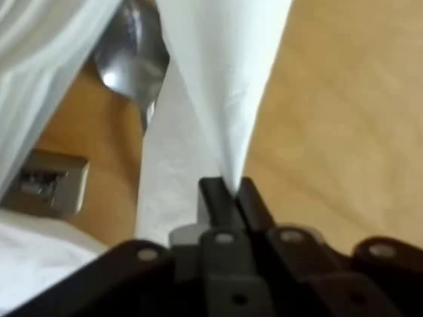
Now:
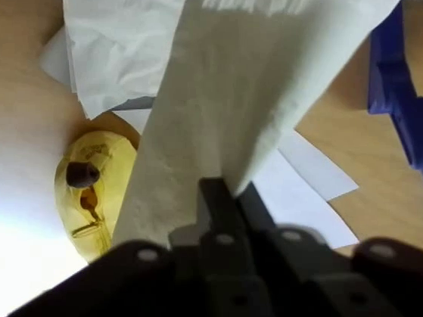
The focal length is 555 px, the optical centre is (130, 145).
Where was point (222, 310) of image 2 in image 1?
on the gripper
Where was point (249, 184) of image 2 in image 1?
on the gripper
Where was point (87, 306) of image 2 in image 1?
on the gripper
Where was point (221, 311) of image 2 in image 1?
on the gripper
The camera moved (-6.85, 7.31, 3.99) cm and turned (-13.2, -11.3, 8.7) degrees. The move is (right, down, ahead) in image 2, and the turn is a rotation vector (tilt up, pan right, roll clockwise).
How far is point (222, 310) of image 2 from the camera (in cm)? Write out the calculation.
In image 1: it moves with the camera, so can't triangulate
Depth by eye ≈ 9.4 cm
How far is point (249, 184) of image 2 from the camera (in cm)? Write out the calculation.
In image 1: it moves with the camera, so can't triangulate
Depth by eye ≈ 15.8 cm
